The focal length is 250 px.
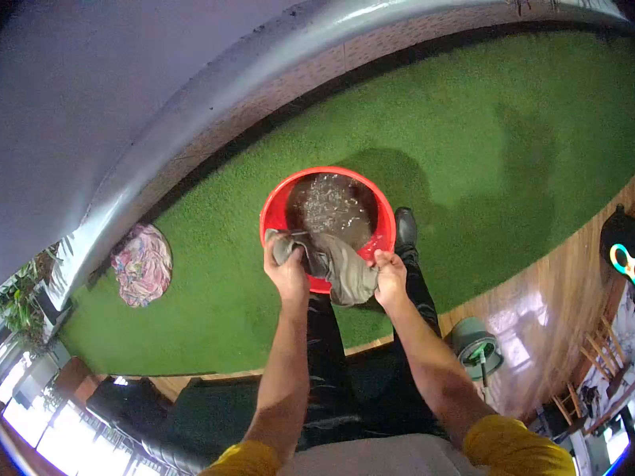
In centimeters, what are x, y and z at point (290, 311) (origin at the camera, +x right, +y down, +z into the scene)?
(-4.6, 12.4, 40.2)

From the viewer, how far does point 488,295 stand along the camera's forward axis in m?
1.01

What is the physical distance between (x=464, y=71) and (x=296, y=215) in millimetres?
868

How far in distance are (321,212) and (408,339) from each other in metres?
0.47

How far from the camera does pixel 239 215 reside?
3.251ft

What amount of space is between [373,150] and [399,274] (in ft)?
1.71

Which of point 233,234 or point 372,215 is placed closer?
point 372,215

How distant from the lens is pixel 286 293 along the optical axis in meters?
0.41

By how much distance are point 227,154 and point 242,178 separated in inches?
4.58

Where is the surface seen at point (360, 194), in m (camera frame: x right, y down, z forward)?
(0.131, -0.133, 0.732)

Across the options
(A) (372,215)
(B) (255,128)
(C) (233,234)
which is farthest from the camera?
(C) (233,234)

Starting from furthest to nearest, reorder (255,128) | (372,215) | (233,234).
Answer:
1. (233,234)
2. (255,128)
3. (372,215)

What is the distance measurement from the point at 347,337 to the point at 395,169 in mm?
847

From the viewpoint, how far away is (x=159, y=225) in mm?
1035

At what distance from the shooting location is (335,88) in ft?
2.51

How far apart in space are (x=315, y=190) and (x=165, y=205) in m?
0.76

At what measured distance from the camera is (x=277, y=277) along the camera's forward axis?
0.42 metres

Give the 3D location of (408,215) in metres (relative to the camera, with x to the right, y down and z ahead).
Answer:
(0.352, -0.086, 0.901)

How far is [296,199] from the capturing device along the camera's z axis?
75.6 centimetres

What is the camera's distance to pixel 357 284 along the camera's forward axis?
0.51 metres

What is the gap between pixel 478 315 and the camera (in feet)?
3.49
